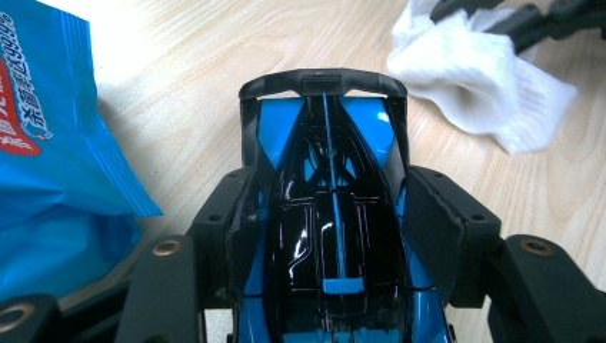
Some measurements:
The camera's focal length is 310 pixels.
how much farther the point at x=513, y=143 is than the shiny blue-and-black plastic toy car located at x=332, y=215 (centimetres) ... 7.2
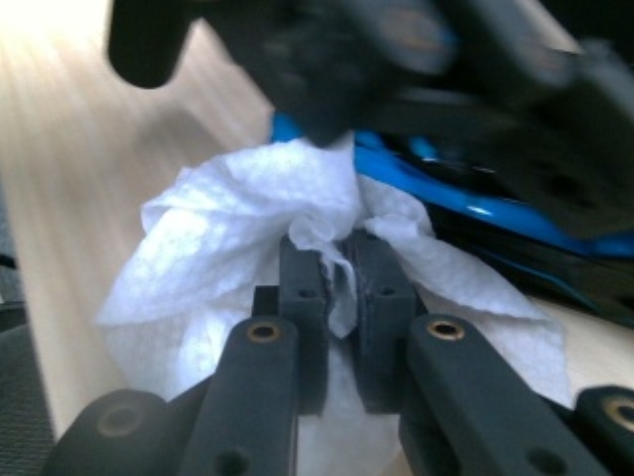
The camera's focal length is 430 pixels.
how much farther the point at x=10, y=187 is than the crumpled white wipe located at x=211, y=238 (centimetres) ... 6.0
